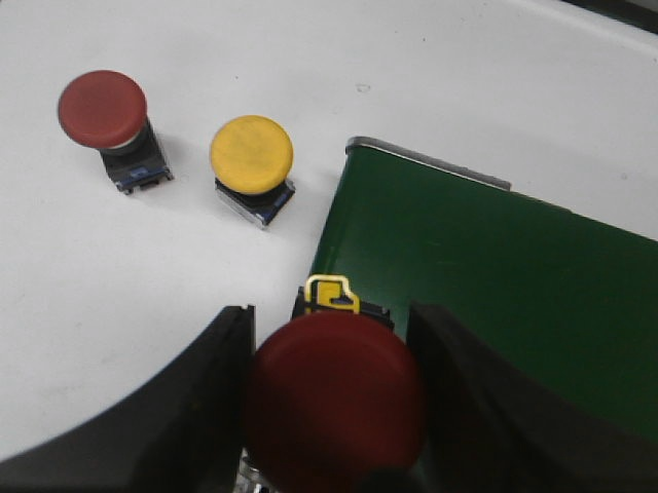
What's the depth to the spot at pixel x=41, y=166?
29.5cm
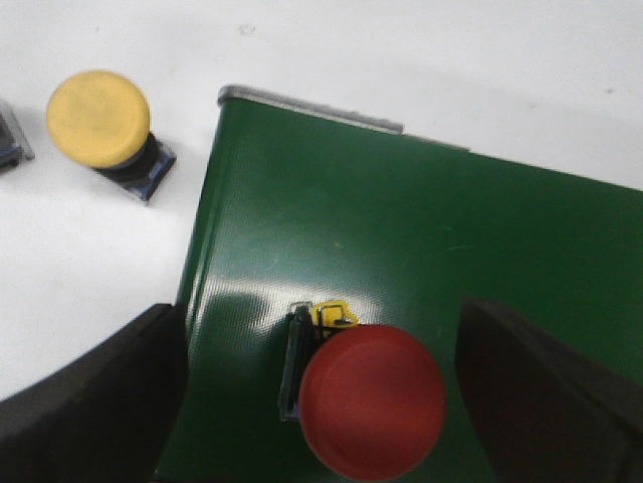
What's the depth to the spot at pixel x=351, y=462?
11.5cm
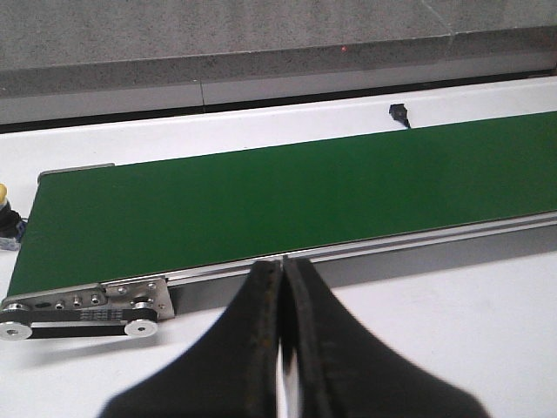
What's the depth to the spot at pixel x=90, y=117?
62.7cm
